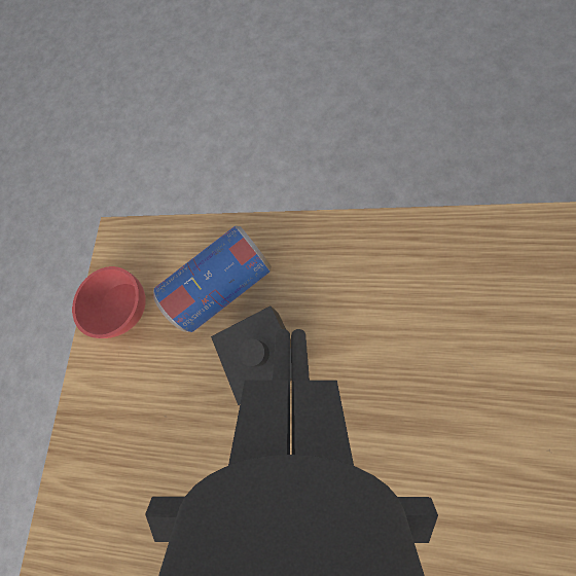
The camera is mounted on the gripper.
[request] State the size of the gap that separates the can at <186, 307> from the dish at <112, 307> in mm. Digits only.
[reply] 27
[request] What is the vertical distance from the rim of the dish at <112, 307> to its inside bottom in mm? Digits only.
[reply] 29
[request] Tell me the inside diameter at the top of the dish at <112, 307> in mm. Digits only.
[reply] 81
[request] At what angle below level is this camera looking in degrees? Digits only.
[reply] 72
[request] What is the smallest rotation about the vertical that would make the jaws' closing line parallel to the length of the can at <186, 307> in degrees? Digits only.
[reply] 37
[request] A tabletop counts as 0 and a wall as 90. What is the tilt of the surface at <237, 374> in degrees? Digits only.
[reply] 0
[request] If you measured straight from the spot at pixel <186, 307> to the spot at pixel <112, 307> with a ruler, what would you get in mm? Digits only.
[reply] 145
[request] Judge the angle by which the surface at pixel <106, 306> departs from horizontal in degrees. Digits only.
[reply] 2
